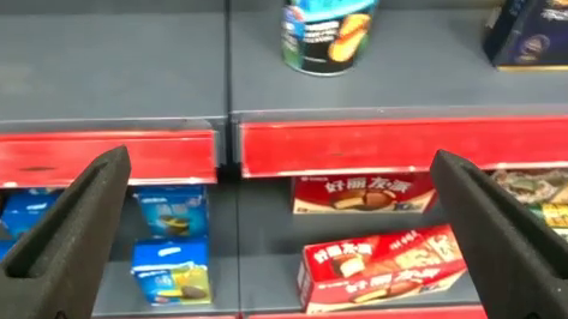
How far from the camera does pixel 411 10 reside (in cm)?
38.3

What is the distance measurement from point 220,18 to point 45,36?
0.507 ft

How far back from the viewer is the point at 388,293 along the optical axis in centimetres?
57.8

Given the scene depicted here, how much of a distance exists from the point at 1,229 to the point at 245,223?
0.403m

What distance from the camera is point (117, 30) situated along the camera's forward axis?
1.123 ft

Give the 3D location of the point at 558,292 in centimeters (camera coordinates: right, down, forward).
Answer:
(5.1, 2.5, 7.6)

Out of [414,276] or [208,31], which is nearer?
[208,31]

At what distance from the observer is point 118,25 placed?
348 millimetres

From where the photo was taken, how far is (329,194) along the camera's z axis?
25.99 inches

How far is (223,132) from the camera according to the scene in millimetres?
291

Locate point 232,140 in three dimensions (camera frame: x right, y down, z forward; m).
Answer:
(-0.040, -0.014, 0.301)

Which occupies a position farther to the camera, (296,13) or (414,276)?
(414,276)

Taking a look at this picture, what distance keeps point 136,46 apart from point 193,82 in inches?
2.75

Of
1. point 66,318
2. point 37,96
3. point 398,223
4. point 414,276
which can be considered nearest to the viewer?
point 66,318

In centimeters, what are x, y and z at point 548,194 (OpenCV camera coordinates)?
(43.0, 5.9, 67.1)

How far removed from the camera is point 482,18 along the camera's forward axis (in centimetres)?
37.5

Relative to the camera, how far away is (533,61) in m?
0.323

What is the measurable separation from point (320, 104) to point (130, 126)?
14.2cm

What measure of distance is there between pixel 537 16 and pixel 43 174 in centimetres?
37.1

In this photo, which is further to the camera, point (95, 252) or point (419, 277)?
point (419, 277)

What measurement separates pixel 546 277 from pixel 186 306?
22.02 inches

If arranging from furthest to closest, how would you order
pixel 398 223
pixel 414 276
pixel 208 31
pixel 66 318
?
pixel 398 223, pixel 414 276, pixel 208 31, pixel 66 318

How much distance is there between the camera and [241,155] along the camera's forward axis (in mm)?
297
